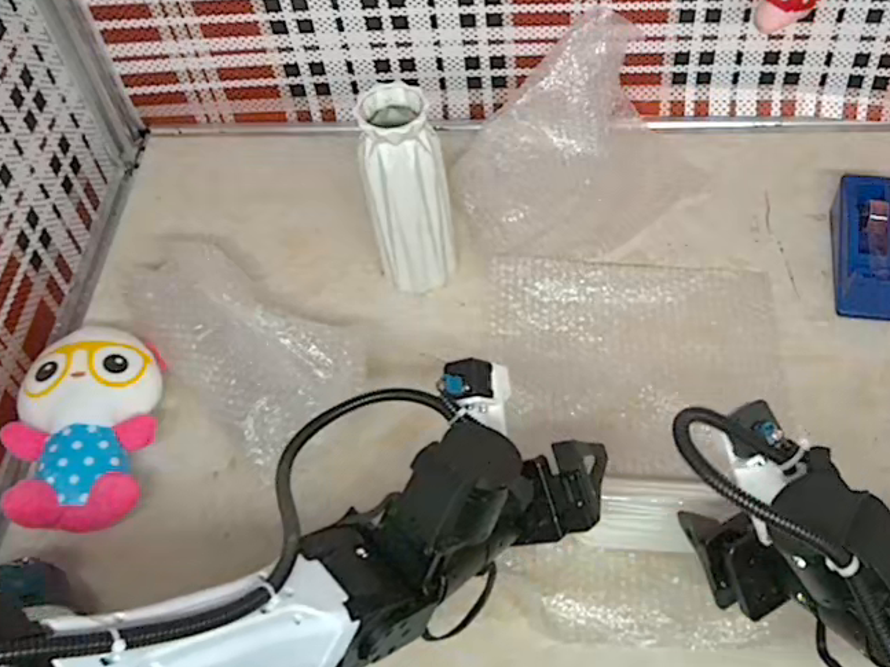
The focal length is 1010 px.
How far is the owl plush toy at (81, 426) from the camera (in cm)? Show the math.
Opposite edges: (70, 528), (92, 323)
Actual size: about 19.2 cm
Size in pixels = sqrt((92 - 70)^2 + (528 - 323)^2) = 206 px
Depth = focal length * actual size / size in pixels = 1010 * 19.2 / 206 = 94.1 cm
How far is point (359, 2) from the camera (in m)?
1.15
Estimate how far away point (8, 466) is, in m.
1.01
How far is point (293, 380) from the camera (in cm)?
94.2
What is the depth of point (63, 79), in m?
1.15
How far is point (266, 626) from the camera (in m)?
0.55
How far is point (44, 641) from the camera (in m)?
0.47
